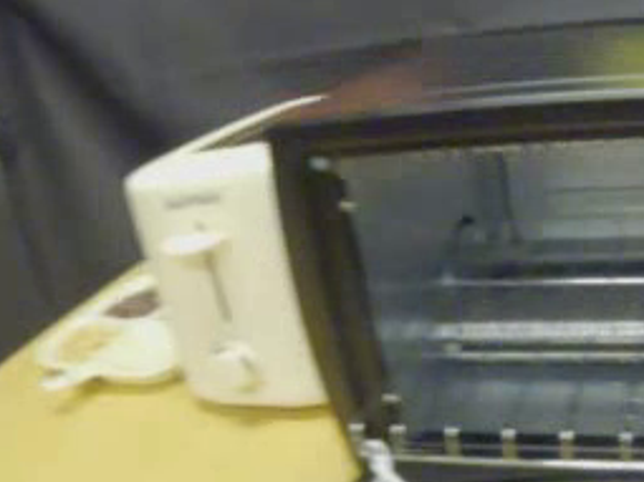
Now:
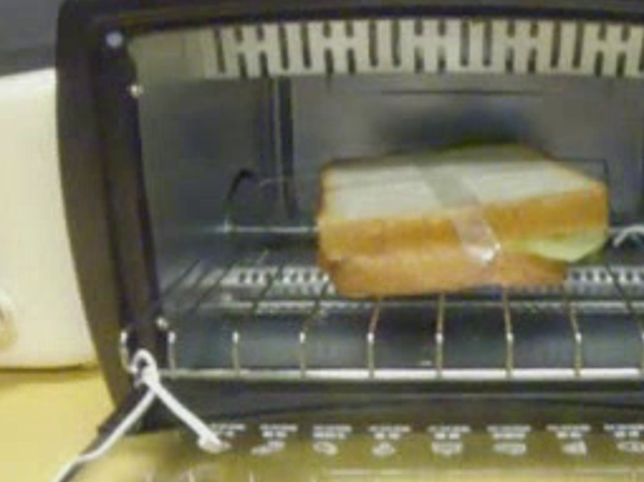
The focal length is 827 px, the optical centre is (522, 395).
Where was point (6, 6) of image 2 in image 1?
[220, 26]
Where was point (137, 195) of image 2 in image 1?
[360, 297]
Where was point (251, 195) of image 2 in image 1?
[473, 240]
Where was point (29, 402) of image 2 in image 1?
[280, 438]
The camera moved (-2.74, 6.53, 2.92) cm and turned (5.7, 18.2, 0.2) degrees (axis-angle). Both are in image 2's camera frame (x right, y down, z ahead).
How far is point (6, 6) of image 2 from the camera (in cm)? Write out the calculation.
Same point in image 1: (220, 26)
Lens distortion: too large to triangulate
Estimated depth ≈ 58.3 cm
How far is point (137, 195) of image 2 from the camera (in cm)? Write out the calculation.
Same point in image 1: (360, 297)
Lens distortion: too large to triangulate
Estimated depth ≈ 25.5 cm
